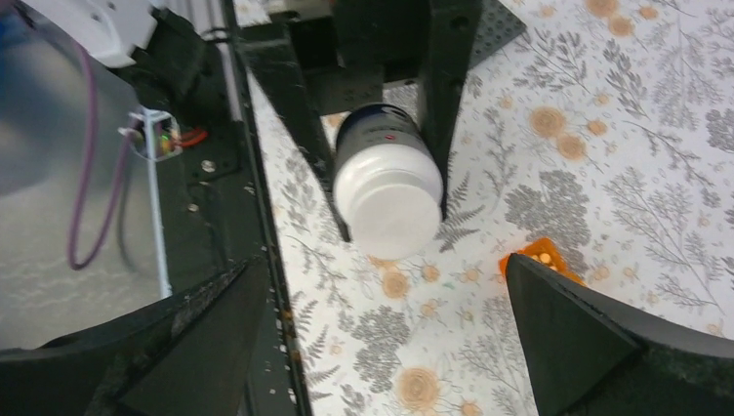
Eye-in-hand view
Of the point at 195,155 and the point at 482,348, which lies nearer to the camera?
=> The point at 482,348.
Of the point at 434,9 and the point at 606,40, which lies nearer to the camera?
=> The point at 434,9.
Roughly how far is the point at 606,40 from the point at 482,348 in the actual scene? [cm] A rough figure will do.
=> 39 cm.
